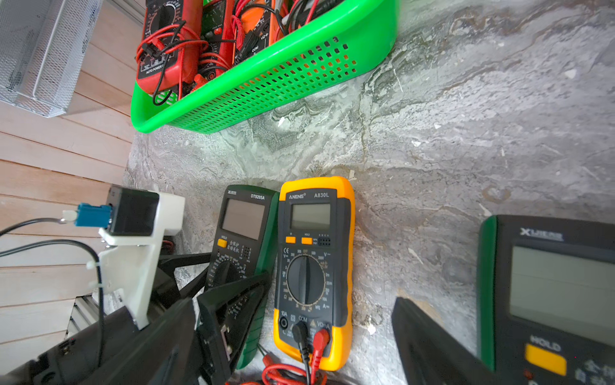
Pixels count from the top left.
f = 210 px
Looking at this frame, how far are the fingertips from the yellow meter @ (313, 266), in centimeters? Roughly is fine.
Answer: 9cm from the fingertips.
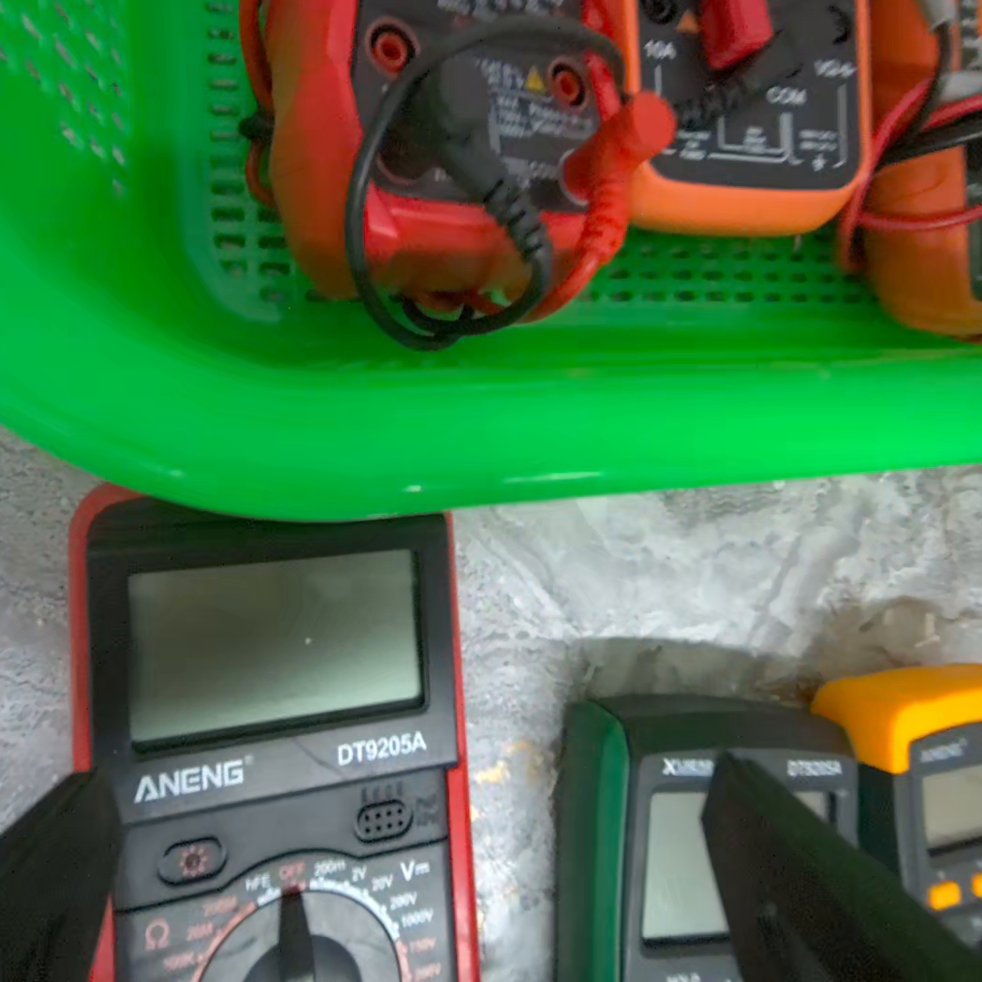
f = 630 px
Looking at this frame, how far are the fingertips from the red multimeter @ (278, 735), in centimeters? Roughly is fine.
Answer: 5cm from the fingertips.
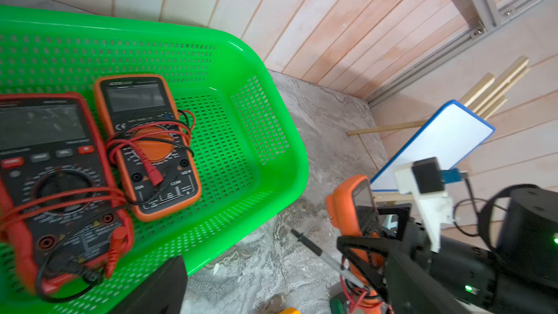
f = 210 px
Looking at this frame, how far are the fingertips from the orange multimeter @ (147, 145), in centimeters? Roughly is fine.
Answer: 23cm from the fingertips.
